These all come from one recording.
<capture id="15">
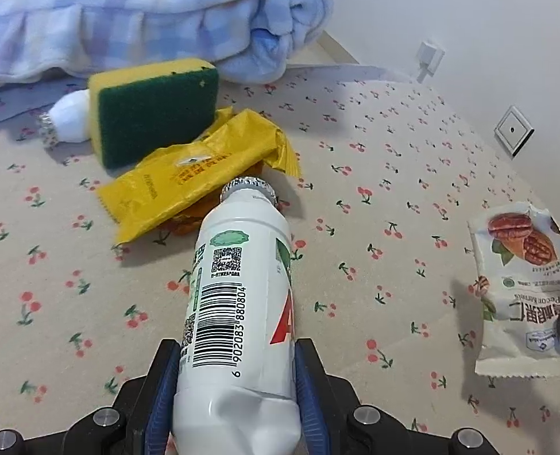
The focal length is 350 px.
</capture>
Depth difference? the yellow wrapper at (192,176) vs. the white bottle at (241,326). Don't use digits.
Ten centimetres.
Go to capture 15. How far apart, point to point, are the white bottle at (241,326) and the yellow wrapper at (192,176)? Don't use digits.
Twelve centimetres.
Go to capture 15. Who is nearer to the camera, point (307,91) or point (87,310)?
Point (87,310).
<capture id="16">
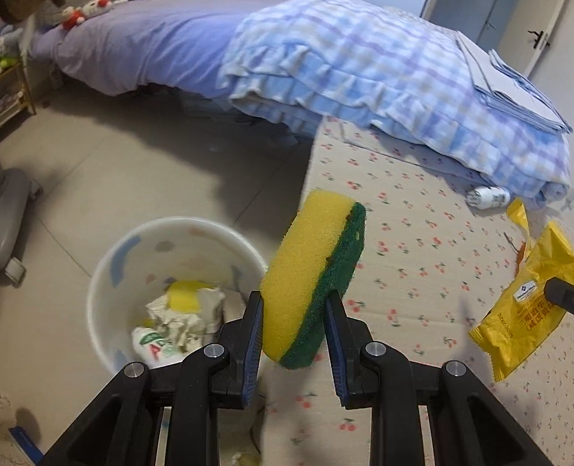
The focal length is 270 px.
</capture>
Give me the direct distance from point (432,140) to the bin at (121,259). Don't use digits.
Forty-six centimetres.
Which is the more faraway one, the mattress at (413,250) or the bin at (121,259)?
The mattress.
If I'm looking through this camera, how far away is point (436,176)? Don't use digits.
Thirty-nine centimetres.
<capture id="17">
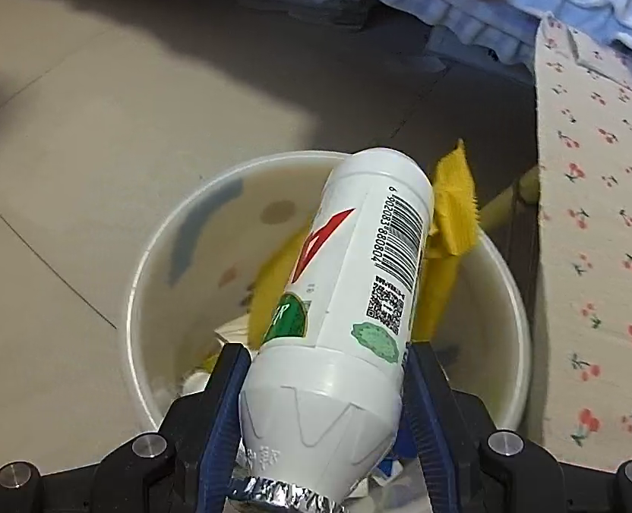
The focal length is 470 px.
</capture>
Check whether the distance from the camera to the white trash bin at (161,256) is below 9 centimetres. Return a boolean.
False
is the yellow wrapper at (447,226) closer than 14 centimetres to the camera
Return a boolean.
False
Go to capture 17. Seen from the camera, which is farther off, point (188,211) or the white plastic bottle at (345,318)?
Point (188,211).
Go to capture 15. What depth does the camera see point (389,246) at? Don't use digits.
Twenty-four centimetres.
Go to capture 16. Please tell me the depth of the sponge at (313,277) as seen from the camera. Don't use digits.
Eleven centimetres.
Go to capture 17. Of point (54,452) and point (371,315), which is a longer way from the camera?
Point (54,452).
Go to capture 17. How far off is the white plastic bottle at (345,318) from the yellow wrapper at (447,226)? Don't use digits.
Nine centimetres.
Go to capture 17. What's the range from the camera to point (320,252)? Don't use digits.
Thirteen centimetres.
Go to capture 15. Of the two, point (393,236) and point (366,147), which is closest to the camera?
Point (393,236).
